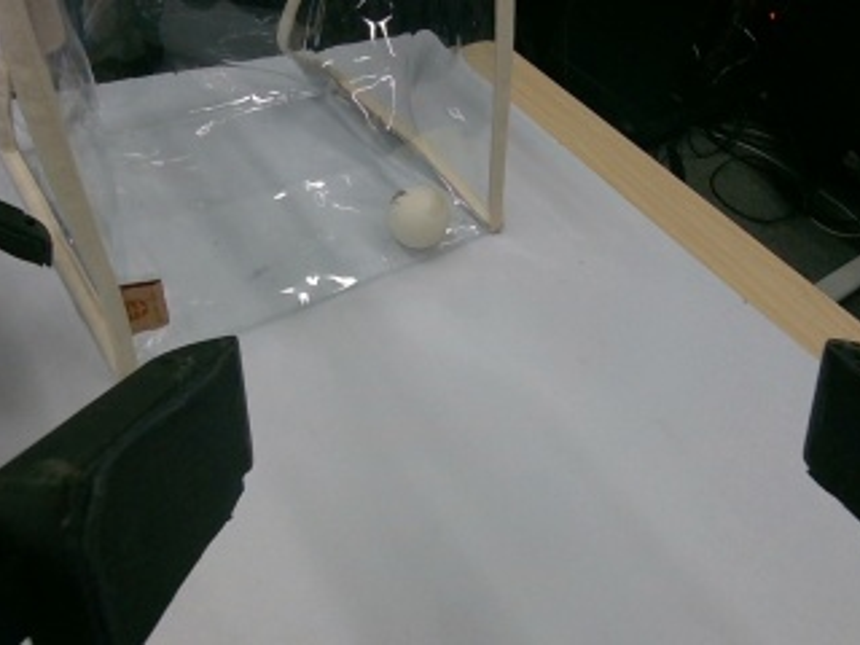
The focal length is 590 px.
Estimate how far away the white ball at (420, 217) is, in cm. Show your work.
Real size ~ 4.0 cm
Edges: (420, 184), (420, 248)
Apparent size = 248 - 184 = 64 px
Distance from the camera = focal length * real size / apparent size = 590 * 4.0 / 64 = 36.9 cm
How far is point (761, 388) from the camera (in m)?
0.358
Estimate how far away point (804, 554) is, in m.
0.293
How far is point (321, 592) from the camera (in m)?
0.246
